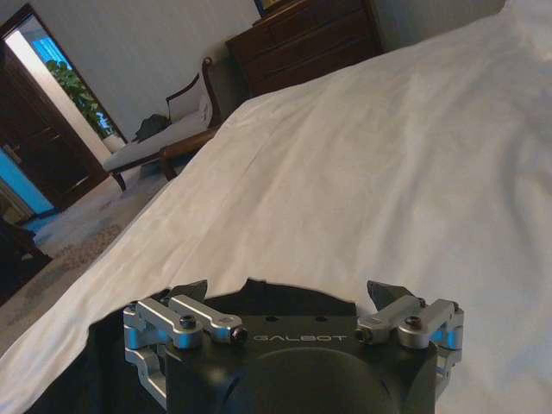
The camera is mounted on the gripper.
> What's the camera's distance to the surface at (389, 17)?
Its depth is about 9.0 feet.
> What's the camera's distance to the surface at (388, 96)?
Its depth is about 2.7 feet.
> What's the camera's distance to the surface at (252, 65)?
Its depth is about 9.3 feet.
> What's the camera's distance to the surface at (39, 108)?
Its depth is about 13.8 feet.
